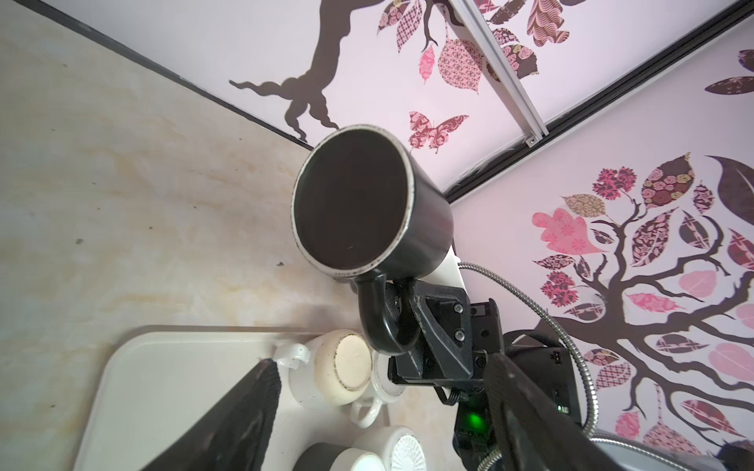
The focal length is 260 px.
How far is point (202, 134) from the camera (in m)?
0.453
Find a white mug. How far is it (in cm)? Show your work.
Location: (331, 364)
Endpoints: (288, 381), (371, 359)
Span in pixels = √((371 - 288)² + (381 - 359)²) = 86 px
Real span ≈ 12.0 cm
Depth = focal length · real span / span in pixels = 260 · 12.0 / 86 = 36.3 cm
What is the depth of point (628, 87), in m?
0.678
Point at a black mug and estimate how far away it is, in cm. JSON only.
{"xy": [370, 210], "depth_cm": 13.6}
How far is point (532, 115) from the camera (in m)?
0.714
